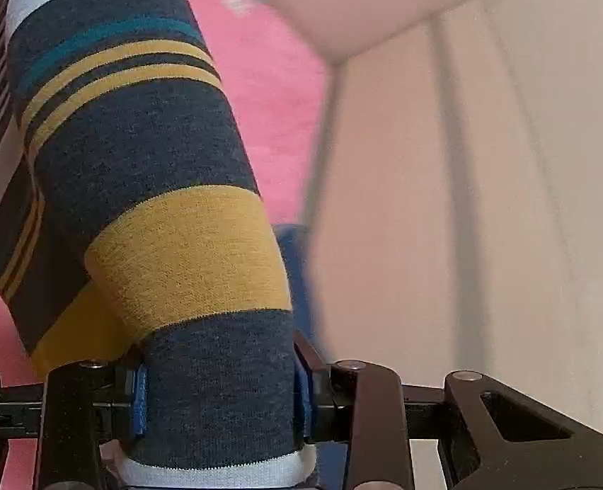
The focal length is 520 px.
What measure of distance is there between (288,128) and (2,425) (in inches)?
49.23

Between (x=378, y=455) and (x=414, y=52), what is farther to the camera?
(x=414, y=52)

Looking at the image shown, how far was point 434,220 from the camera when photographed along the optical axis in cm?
92.0

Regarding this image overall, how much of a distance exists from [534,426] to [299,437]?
4.5 cm

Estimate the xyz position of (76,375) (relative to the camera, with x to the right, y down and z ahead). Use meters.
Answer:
(-0.041, 0.025, 0.088)

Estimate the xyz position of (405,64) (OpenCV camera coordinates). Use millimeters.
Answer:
(277, -455, 1286)

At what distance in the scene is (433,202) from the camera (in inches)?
37.26

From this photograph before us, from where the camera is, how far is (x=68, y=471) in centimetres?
6.1

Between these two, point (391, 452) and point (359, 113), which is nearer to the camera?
point (391, 452)

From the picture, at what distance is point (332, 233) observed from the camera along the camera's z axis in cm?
107.4

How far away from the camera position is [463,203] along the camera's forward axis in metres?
0.90

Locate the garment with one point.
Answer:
(119,78)

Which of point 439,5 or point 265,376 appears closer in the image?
point 265,376

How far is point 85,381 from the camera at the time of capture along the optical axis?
8.7 cm

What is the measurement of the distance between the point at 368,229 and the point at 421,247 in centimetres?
14.3

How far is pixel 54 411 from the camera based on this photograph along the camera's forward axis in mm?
76

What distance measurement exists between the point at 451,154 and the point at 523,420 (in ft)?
3.17

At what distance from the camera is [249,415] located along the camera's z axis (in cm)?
9.5
